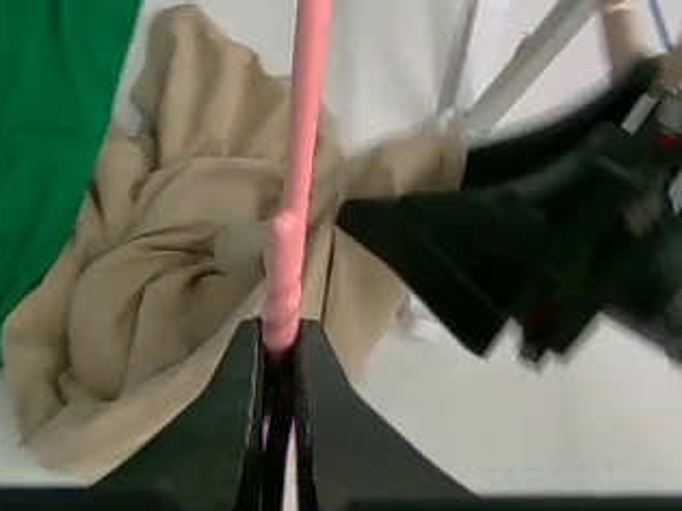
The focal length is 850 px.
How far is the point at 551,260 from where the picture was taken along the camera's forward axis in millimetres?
290

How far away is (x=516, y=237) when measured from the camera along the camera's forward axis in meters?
0.30

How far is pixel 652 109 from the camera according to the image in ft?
0.97

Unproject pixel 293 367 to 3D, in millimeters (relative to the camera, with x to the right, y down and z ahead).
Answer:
(-7, 16, 122)

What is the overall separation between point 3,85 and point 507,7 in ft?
1.59

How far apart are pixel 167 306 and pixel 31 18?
19.7 centimetres

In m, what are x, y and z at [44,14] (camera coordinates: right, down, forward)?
(-0.182, -0.148, 0.504)

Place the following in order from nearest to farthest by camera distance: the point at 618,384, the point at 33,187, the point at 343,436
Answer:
the point at 343,436 → the point at 33,187 → the point at 618,384

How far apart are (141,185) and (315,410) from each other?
19.94 inches

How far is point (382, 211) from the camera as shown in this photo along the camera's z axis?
12.97 inches

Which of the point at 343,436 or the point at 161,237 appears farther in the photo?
the point at 161,237

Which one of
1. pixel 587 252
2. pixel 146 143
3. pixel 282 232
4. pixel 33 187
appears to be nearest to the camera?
pixel 282 232

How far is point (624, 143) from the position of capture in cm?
28.8

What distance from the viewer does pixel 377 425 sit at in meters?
0.10

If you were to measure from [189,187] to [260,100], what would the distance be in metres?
0.13

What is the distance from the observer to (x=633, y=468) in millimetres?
670

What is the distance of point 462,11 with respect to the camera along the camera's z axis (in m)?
0.81

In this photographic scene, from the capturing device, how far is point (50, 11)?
19.97 inches

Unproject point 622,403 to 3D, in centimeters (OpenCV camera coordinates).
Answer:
(22.3, 11.8, 69.0)

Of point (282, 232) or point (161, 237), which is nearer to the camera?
point (282, 232)

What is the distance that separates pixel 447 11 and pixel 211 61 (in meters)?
0.25

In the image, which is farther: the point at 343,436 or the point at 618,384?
the point at 618,384

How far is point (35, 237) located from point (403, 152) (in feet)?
0.88
